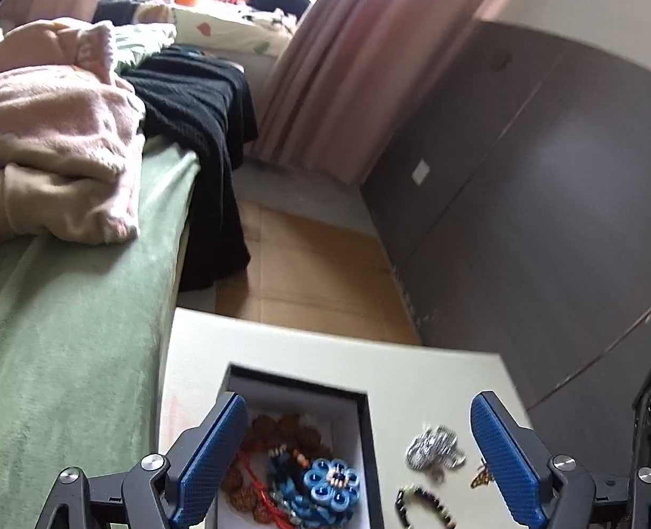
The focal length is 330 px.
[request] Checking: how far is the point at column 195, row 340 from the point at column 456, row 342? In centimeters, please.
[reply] 85.7 cm
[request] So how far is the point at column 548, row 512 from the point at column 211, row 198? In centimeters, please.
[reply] 66.3 cm
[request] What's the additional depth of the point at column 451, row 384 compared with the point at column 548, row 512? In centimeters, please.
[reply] 30.1 cm
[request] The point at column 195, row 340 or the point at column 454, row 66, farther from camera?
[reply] The point at column 454, row 66
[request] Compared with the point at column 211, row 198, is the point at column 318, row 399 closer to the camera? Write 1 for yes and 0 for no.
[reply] 1
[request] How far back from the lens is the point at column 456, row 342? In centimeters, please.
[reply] 92.2 cm
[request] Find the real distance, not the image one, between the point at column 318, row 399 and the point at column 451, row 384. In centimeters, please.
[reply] 20.5 cm
